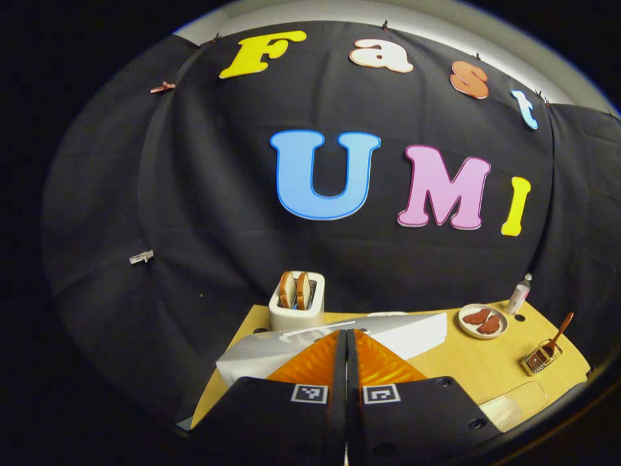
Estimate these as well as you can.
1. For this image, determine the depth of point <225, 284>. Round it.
It's 0.71m away.
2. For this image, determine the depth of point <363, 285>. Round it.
It's 0.68m away.
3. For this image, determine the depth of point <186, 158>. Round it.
It's 0.57m away.
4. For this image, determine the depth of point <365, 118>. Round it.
It's 0.52m away.
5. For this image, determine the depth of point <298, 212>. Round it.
It's 0.62m away.
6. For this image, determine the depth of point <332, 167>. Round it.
It's 0.58m away.
